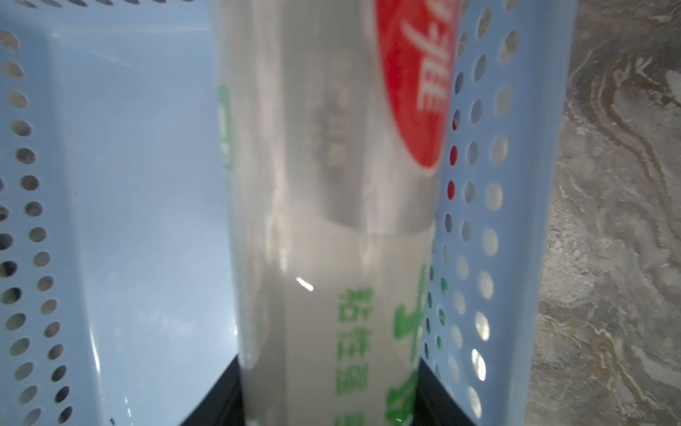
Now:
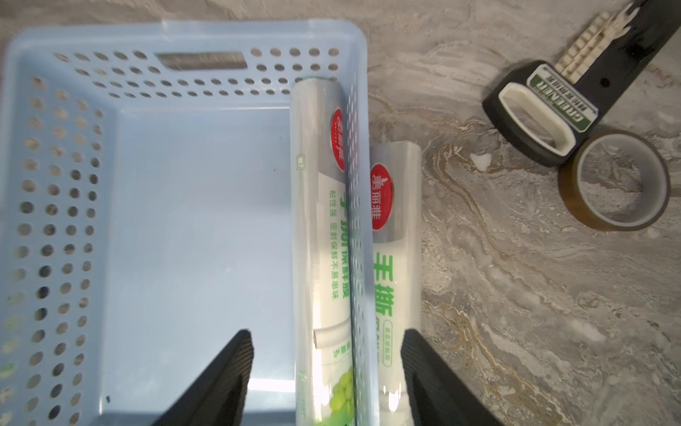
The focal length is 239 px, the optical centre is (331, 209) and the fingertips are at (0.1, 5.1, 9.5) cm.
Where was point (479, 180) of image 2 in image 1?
[674, 121]
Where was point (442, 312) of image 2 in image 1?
[571, 330]
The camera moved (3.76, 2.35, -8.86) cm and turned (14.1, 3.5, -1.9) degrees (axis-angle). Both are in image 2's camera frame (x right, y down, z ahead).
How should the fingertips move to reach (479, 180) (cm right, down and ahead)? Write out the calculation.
Match in image 1: (674, 121)
Lens distortion: small
With the camera's turn undone = (674, 121) rotated by (-14.1, -3.5, 1.9) degrees = (620, 197)
Shift in x = 620 - 479 = 141 px
Pixels from centre = 620 - 331 = 289 px
Depth = (focal length * move right - pixels from centre * move ahead) / shift = (239 * 3.76 - 289 * (-8.86)) / 141 = (898.64 - (-2560.54)) / 141 = 3459.18 / 141 = 24.5 cm
Right of the camera: about 15.2 cm
Down from the camera: about -2.8 cm
Offset = (right, down, depth) - fingertips = (15.2, -2.8, 24.5) - (0.1, 5.1, 9.5) = (15.1, -7.9, 15.0) cm
Between the fingers? no
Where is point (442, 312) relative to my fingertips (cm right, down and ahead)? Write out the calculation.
Match in image 1: (571, 330)
Lens distortion: small
With the camera's turn undone = (571, 330) rotated by (-14.1, -3.5, 1.9) degrees = (576, 414)
Shift in x = 576 - 442 = 134 px
Pixels from centre = 576 - 331 = 245 px
Depth = (focal length * move right - pixels from centre * move ahead) / shift = (239 * 3.76 - 245 * (-8.86)) / 134 = (898.64 - (-2170.7)) / 134 = 3069.34 / 134 = 22.9 cm
Right of the camera: about 10.7 cm
Down from the camera: about 9.2 cm
Offset = (right, down, depth) - fingertips = (10.7, 9.2, 22.9) - (0.1, 5.1, 9.5) = (10.6, 4.1, 13.4) cm
Between the fingers? no
